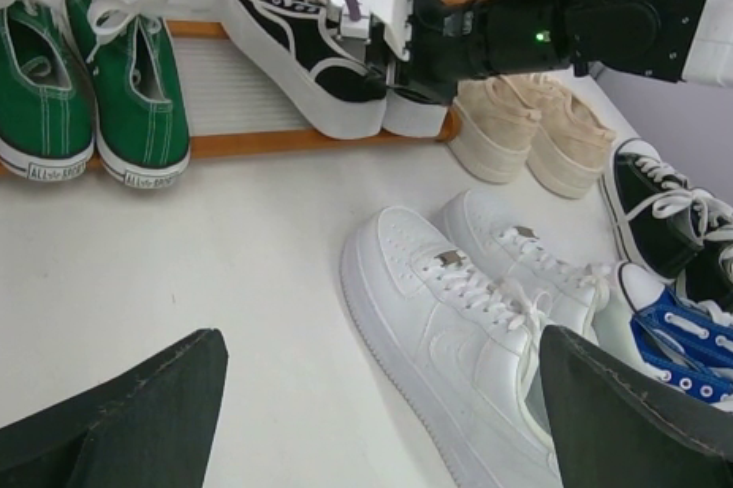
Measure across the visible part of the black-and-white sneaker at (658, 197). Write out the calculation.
True size ≈ 11.2 cm
Opposite edges: (618, 241), (681, 174)
Apparent size = sqrt((681 - 618)^2 + (241 - 174)^2) = 92 px
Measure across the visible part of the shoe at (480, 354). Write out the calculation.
True size ≈ 12.2 cm
Opposite edges: (408, 402), (542, 315)
Apparent size = sqrt((542 - 408)^2 + (402 - 315)^2) = 160 px
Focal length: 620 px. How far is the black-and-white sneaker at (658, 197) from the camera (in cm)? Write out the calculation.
Distance from the camera = focal length * true size / apparent size = 620 * 11.2 / 92 = 75.5 cm
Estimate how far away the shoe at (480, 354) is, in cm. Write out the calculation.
Distance from the camera = focal length * true size / apparent size = 620 * 12.2 / 160 = 47.3 cm
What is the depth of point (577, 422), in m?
0.12
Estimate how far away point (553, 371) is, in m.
0.14
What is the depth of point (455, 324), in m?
0.45
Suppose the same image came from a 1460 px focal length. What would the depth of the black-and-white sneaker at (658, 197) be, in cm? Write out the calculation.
Distance from the camera = focal length * true size / apparent size = 1460 * 11.2 / 92 = 177.7 cm
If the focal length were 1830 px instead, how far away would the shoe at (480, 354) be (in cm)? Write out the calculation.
Distance from the camera = focal length * true size / apparent size = 1830 * 12.2 / 160 = 139.5 cm
